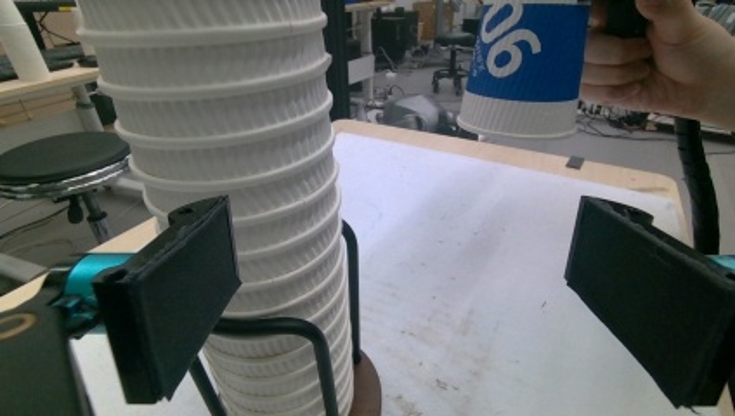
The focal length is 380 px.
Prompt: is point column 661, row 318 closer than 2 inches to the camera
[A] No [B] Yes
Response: [A]

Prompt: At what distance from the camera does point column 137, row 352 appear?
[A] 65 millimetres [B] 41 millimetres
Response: [A]

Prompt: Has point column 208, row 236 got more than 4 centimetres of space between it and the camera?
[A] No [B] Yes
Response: [B]

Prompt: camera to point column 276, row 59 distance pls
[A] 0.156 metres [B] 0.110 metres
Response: [B]

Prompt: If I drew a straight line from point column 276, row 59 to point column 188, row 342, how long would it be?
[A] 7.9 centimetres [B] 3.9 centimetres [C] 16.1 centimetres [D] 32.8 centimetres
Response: [A]

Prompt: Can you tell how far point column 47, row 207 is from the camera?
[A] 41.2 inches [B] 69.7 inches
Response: [B]

